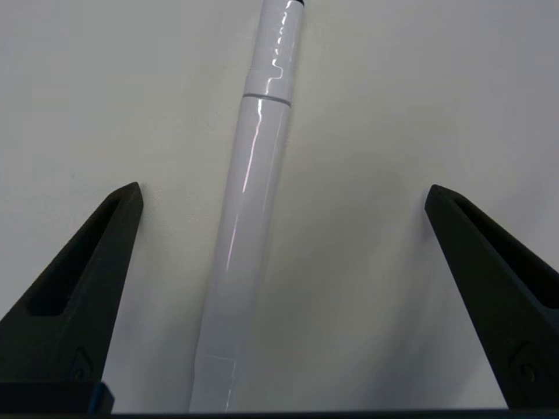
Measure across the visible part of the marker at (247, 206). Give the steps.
Actual size ~ 1.7 cm
Edges: (223, 202), (271, 210)
Size in the image = sqrt((271 - 223)**2 + (210 - 202)**2) = 49 px
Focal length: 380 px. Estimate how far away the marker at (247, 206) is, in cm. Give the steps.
Depth = focal length * actual size / size in the image = 380 * 1.7 / 49 = 13.2 cm
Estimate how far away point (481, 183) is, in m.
0.135
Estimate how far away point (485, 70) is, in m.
0.134
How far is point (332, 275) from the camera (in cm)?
13.3
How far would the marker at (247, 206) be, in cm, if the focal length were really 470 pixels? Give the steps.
Depth = focal length * actual size / size in the image = 470 * 1.7 / 49 = 16.3 cm
